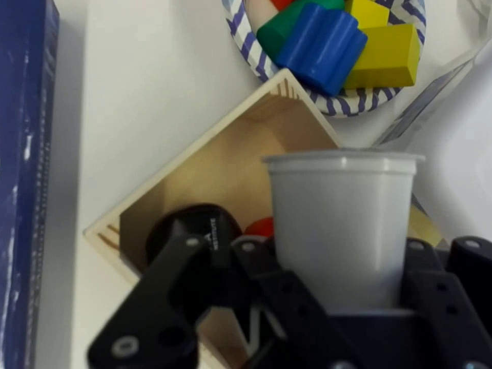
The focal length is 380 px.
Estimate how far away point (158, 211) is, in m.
0.23
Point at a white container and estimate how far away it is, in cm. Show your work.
Location: (341, 188)
Endpoints: (274, 236), (407, 227)
Size in pixels = sqrt((407 - 274)^2 + (236 - 227)^2) = 133 px
Physical size: about 4.2 cm
Distance from the camera = focal length * physical size / size in pixels = 380 * 4.2 / 133 = 12.0 cm
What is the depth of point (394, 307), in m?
0.12
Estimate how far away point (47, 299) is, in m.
0.21
